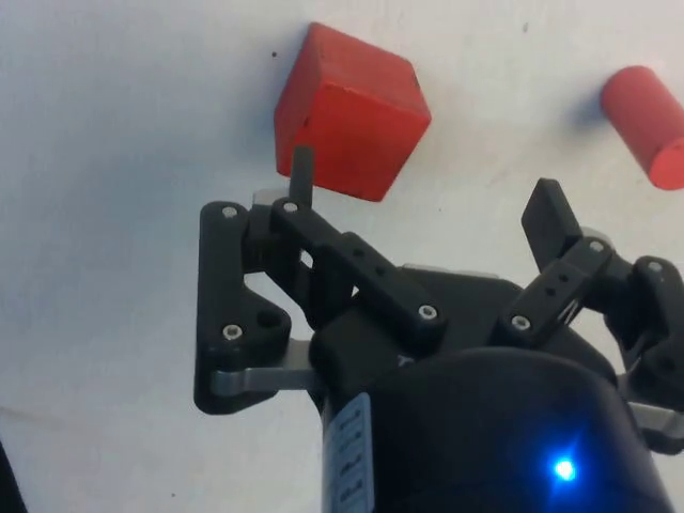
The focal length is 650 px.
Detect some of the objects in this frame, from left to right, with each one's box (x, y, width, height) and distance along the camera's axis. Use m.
red cube: [275, 24, 156, 177], 0.259 m
red cylinder: [601, 66, 83, 124], 0.291 m

